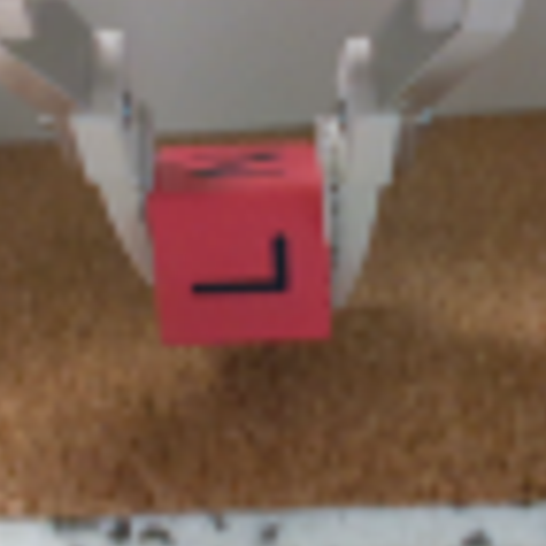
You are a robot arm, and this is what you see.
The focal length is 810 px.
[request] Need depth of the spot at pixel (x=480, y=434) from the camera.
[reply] Approximately 15.6 centimetres.
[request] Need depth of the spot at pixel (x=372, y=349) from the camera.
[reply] Approximately 18.8 centimetres.
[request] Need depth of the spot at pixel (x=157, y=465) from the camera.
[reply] Approximately 15.5 centimetres.
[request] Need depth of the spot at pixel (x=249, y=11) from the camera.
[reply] Approximately 38.8 centimetres.
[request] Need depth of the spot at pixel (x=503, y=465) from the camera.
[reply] Approximately 14.8 centimetres.
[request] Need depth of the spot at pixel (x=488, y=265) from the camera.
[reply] Approximately 22.6 centimetres.
